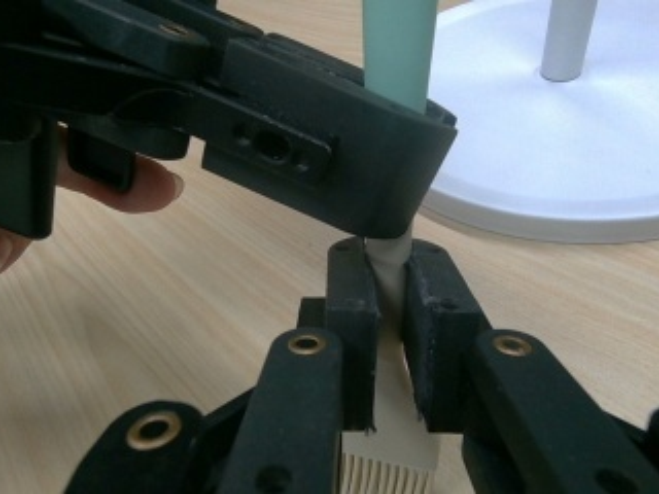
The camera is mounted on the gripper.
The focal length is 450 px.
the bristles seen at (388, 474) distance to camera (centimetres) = 9.4
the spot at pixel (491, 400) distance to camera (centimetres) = 6.2
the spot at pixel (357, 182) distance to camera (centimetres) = 6.6
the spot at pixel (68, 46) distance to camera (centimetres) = 8.3
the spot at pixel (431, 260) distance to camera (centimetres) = 8.7
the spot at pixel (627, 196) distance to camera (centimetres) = 16.1
